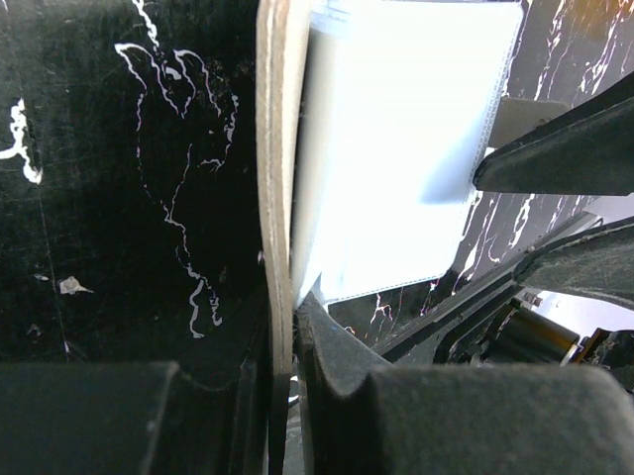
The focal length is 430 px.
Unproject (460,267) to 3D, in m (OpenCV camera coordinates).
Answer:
(0.092, 0.020, 0.283)

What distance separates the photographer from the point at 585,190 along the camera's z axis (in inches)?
6.41

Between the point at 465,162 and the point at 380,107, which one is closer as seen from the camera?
the point at 380,107

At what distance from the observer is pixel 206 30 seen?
96mm

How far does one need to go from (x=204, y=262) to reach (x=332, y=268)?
4.2 centimetres

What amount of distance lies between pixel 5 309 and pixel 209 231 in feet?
0.172

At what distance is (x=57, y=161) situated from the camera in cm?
8.4

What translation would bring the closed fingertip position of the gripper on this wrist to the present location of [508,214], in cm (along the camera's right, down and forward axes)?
(14.6, -3.5, 16.1)

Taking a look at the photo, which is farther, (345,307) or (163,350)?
(345,307)

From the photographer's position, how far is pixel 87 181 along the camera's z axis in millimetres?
90

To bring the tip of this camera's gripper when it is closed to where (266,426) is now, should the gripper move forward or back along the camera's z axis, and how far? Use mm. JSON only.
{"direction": "back", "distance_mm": 45}

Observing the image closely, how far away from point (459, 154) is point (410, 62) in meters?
0.039

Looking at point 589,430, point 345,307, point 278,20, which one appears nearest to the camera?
point 589,430

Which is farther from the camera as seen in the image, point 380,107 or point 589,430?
point 380,107

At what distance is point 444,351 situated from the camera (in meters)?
0.335

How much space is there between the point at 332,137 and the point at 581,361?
34.5 cm

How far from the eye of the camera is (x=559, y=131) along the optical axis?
5.51 inches

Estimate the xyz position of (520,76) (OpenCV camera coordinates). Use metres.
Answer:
(0.105, -0.083, 0.227)

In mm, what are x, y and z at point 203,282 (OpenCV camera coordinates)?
(-34, 14, 127)

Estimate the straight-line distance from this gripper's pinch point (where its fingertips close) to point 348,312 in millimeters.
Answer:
60

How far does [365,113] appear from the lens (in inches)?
4.53

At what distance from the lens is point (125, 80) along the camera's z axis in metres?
0.087

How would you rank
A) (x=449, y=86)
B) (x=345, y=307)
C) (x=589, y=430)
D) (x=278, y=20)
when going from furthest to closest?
(x=345, y=307) > (x=449, y=86) > (x=278, y=20) > (x=589, y=430)

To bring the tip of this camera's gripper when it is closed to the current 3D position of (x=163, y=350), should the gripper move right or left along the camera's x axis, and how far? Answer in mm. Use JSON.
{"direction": "left", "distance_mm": 34}

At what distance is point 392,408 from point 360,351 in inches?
2.16

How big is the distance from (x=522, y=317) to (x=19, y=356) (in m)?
0.385

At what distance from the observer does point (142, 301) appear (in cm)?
11.3
